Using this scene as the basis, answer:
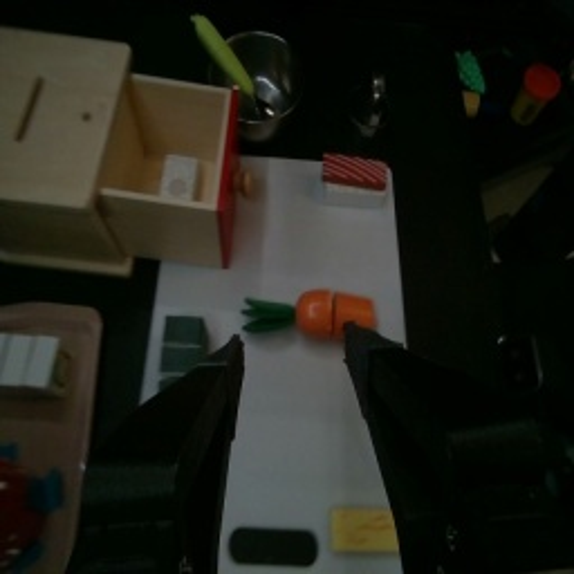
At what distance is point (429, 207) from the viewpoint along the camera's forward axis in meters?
0.411

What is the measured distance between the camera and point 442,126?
1.460 ft

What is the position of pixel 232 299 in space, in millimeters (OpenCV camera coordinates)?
(-57, 7, 358)

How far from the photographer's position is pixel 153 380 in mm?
336

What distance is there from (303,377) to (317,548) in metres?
0.113

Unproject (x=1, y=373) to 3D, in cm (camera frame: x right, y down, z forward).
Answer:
(-24.4, 5.3, 29.6)

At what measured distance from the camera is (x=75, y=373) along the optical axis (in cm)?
33.0

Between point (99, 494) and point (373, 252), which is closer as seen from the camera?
point (99, 494)

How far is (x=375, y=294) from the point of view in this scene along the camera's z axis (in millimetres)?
375

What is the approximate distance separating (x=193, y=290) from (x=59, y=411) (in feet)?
0.481

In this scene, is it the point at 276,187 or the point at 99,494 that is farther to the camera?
the point at 276,187

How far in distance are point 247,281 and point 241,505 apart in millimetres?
159

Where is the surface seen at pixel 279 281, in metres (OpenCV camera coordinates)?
(-0.009, -0.006, 0.365)

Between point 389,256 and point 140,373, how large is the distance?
0.897 ft

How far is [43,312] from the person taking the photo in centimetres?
34.1

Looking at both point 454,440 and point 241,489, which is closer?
point 454,440

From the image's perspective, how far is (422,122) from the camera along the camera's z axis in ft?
1.457

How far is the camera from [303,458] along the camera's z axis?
12.80 inches

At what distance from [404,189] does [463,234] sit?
78 mm

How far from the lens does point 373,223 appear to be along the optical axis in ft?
1.301

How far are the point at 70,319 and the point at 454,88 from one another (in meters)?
0.504
